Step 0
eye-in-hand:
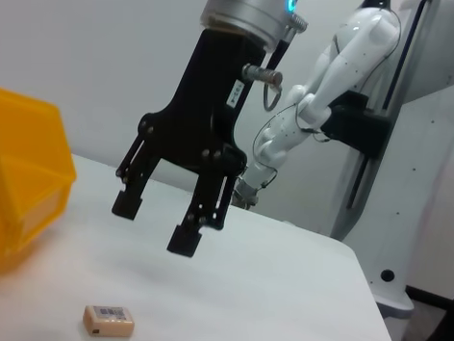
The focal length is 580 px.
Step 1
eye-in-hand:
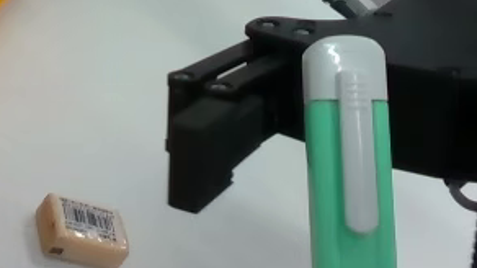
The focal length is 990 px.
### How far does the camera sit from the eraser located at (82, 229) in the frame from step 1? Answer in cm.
About 37 centimetres.

